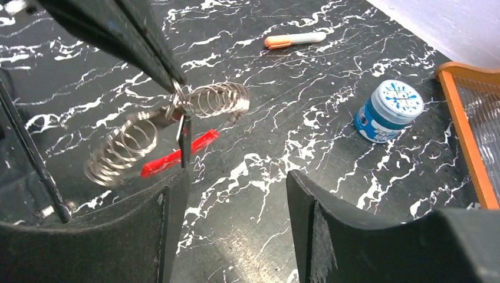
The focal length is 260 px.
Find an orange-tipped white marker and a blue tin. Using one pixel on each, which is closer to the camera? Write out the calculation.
Orange-tipped white marker: pixel (276, 41), depth: about 44.1 cm
Blue tin: pixel (392, 107), depth: about 32.7 cm
Compare the depths: 32.7 < 44.1
Answer: blue tin
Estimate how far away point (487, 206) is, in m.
0.328
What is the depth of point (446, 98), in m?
0.436
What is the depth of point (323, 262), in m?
0.077
